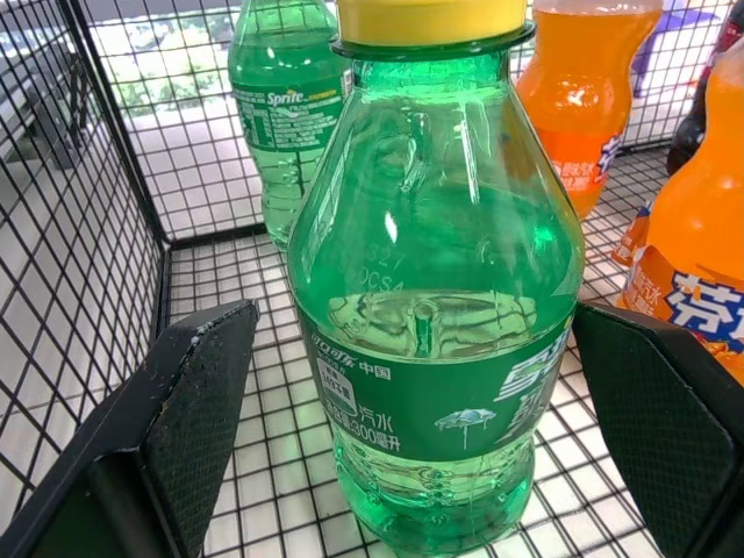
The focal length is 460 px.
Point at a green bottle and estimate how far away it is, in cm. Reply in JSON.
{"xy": [437, 243], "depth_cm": 7.9}
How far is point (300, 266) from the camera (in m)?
0.090
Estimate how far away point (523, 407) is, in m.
0.092
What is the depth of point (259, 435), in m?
0.190
